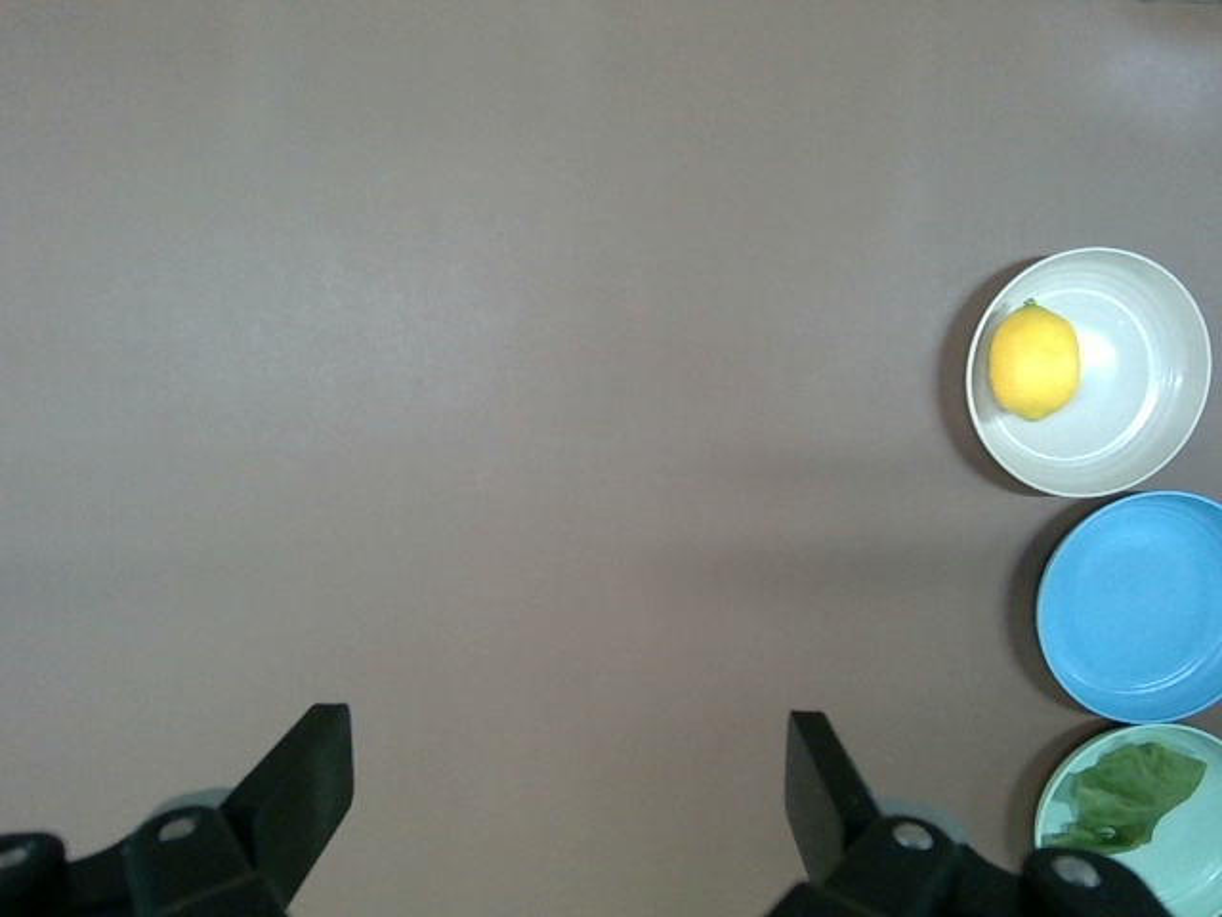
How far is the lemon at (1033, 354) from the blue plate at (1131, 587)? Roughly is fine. 9 inches.
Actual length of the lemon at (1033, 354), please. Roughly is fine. 4 inches.
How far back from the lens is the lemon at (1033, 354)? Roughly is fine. 21 inches.
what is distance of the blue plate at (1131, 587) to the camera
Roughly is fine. 24 inches.
